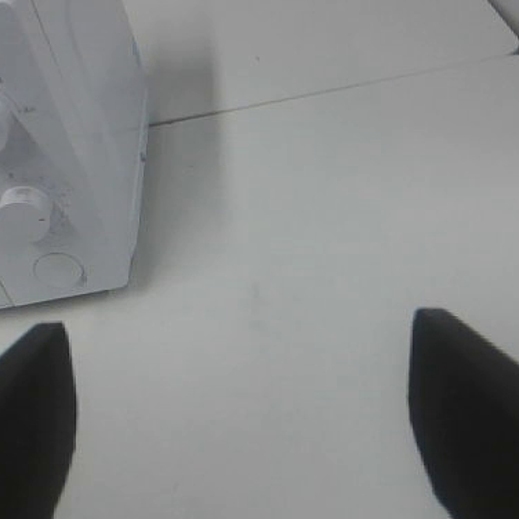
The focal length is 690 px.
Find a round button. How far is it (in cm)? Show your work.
Position in the image: (58, 271)
Edges: (33, 270), (83, 270)
Apparent size = 83 − 33 = 50 px
Physical size ≈ 3.3 cm
Distance from the camera = focal length × physical size / apparent size = 690 × 3.3 / 50 = 45.5 cm
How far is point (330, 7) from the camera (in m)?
0.824
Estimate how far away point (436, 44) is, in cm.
70.9
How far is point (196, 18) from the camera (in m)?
0.850
